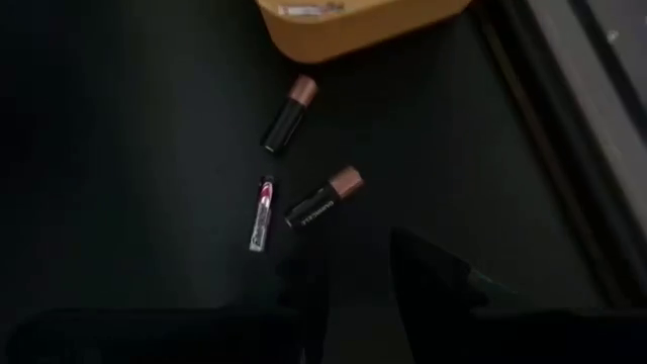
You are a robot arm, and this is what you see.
Distance of the spot at pixel column 80, row 49 from the lens?
Answer: around 21.5 cm
Distance of the spot at pixel column 72, row 29 from the lens?
Answer: around 21.6 cm
Distance of the spot at pixel column 366, row 146 from the lens?
Answer: around 21.2 cm
Distance of the spot at pixel column 424, row 83 from the lens?
Answer: around 22.0 cm
Distance of the spot at pixel column 349, row 134 from the lens?
Answer: around 21.2 cm
